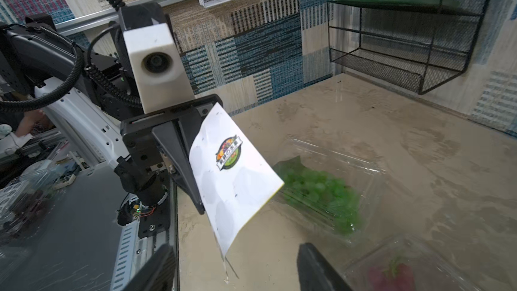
<question>To approach the red-grape punnet at (403, 279) from the side away from the green-grape punnet at (319, 188), do I come in from the right or left, in the camera view?
(A) left
(B) right</question>
<answer>B</answer>
<question>Suppose the green-grape punnet at (319, 188) was accidentally set down in the red-grape punnet at (403, 279)'s spot. To return it, should it go right or left in this view?
(A) left
(B) right</question>
<answer>A</answer>
